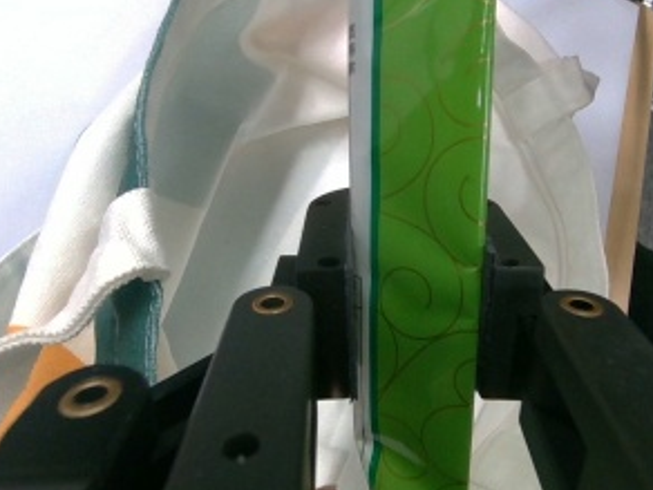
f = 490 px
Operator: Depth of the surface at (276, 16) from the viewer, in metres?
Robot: approx. 0.244 m
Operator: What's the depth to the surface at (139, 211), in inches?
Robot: approx. 4.7 in
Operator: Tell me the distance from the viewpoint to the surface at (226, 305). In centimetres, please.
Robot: approx. 25.6 cm
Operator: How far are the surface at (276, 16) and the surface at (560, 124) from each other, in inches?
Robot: approx. 5.9 in
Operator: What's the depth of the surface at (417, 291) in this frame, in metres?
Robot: approx. 0.081 m
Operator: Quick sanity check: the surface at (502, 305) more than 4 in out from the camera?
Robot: no
